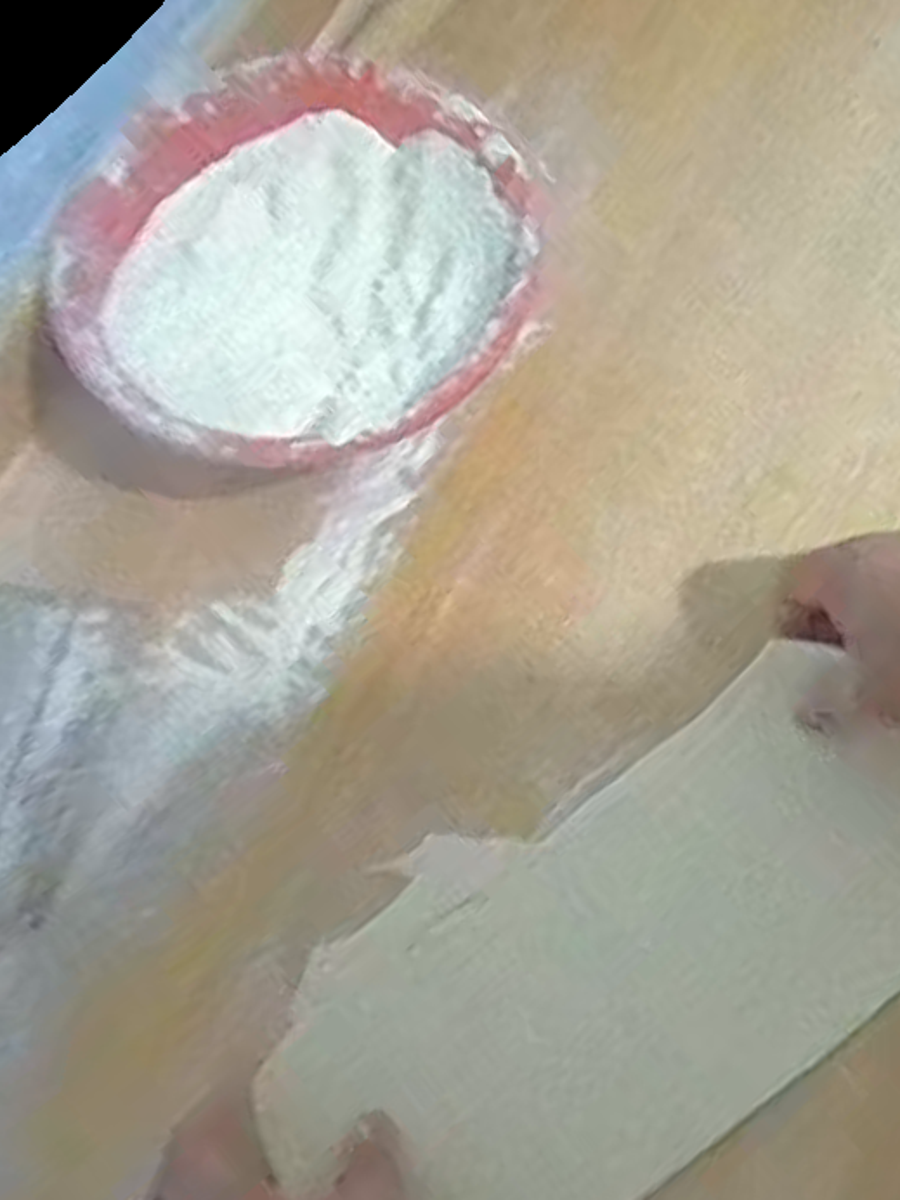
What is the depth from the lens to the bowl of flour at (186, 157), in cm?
55.4
